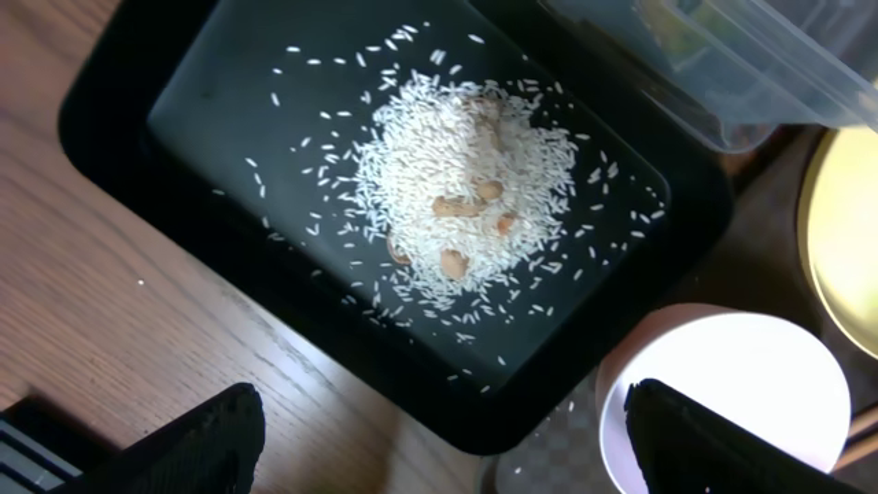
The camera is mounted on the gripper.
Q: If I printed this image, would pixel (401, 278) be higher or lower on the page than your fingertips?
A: higher
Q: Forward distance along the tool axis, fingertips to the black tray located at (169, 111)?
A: 17 cm
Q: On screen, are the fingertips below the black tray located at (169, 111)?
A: yes
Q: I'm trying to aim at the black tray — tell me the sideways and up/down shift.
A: 14 cm to the left / 3 cm up
